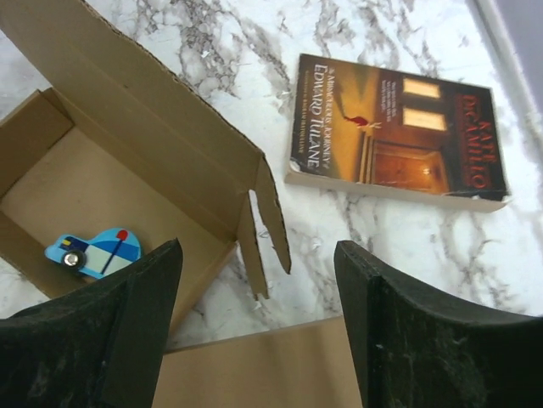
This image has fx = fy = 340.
(1) Which has the lower depth value, the surface at (x=475, y=239) or the surface at (x=54, y=330)?
Solution: the surface at (x=54, y=330)
(2) Checking: how far is the surface at (x=86, y=347) from my camera right now?
Solution: ~7.3 centimetres
(3) distance camera the surface at (x=383, y=42)
Solution: ~34.9 centimetres
(4) i need the depth for the surface at (x=82, y=381)
Solution: ~7.1 centimetres
(5) Find the depth of the surface at (x=239, y=361).
Solution: ~22.7 centimetres
(6) Judge whether the surface at (x=148, y=276) lies more than 20 centimetres away from the camera.
Solution: no
(7) Determine the distance from the surface at (x=475, y=239) to the surface at (x=383, y=42).
Solution: ~21.8 centimetres
(8) How much distance lies between the surface at (x=86, y=347) and the surface at (x=82, y=381), point to point?
Solution: ~0.7 centimetres
